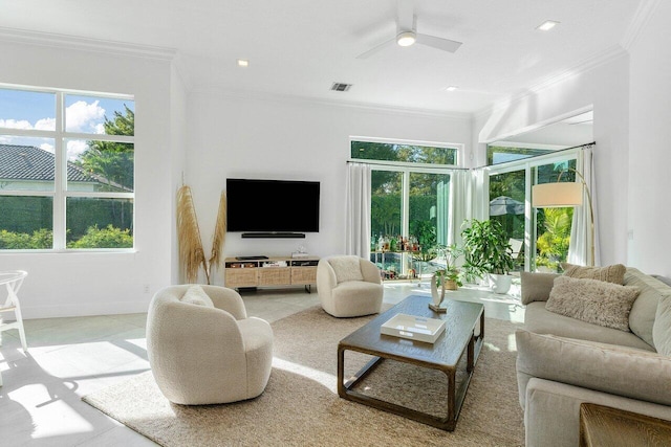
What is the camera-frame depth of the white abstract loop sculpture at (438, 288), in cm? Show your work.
Edge pixels: (436, 273), (436, 306)
Real span across the view ≈ 31.2 cm
Span in the image = 306 - 273 = 33 px
Focal length ≈ 340 px
Distance from the camera = focal length · real span / span in the image = 340 · 31.2 / 33 = 321.5 cm
